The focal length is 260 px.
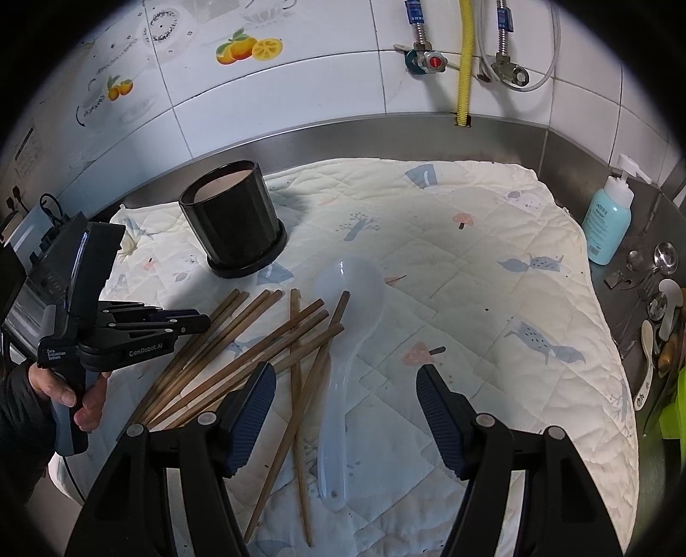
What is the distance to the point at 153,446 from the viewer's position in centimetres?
5.6

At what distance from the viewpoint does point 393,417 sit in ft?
0.587

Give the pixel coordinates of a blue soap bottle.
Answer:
(609, 223)

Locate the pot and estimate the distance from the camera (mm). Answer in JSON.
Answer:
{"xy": [232, 227], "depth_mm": 257}

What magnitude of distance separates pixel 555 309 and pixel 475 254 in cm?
11.1

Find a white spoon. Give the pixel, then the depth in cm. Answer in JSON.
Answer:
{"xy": [343, 343], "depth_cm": 22.6}

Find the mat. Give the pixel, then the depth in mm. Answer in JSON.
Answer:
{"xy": [493, 279], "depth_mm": 243}

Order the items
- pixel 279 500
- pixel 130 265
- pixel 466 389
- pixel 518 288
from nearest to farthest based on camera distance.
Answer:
1. pixel 279 500
2. pixel 466 389
3. pixel 518 288
4. pixel 130 265

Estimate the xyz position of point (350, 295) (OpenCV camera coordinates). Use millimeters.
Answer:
(6, 0, 253)

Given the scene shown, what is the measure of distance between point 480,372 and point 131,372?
1.226 feet

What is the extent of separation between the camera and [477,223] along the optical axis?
0.983 ft

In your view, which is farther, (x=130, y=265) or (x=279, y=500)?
(x=130, y=265)

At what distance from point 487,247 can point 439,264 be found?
2.73 inches

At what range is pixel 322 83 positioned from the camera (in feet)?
0.954

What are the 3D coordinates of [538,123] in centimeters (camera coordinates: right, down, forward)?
(35.6, -31.7, 30.4)

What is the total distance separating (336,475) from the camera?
15.6 cm

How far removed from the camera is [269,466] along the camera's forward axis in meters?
0.165

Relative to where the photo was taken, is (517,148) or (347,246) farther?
(517,148)

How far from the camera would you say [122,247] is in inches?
14.99

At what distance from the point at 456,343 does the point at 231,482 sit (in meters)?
0.220

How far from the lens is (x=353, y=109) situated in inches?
12.85
